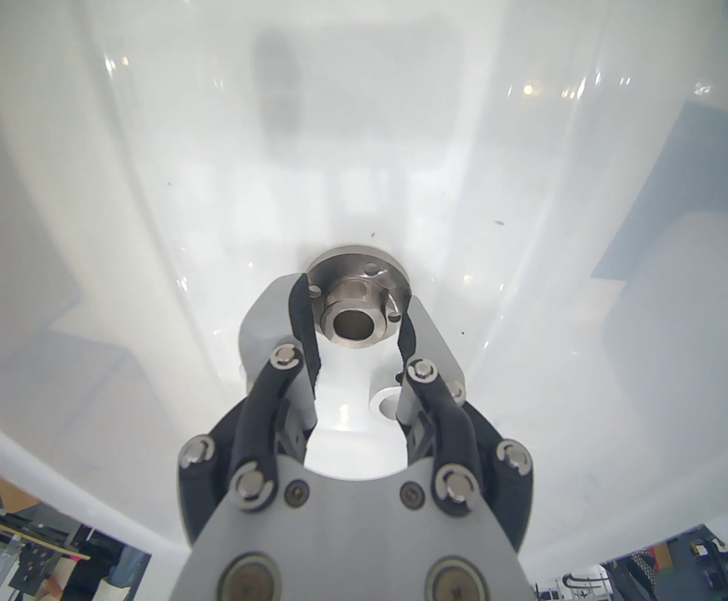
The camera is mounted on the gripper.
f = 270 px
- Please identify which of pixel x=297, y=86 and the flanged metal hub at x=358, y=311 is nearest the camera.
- Pixel x=297, y=86.
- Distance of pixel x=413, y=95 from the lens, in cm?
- Around 8.9 centimetres.
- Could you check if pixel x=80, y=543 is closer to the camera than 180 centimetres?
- No.
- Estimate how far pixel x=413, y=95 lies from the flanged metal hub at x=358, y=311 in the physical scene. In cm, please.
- Around 8.3 centimetres.
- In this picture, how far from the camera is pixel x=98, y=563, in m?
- Around 2.845 metres.
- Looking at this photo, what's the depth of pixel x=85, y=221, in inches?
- Around 5.1 inches.
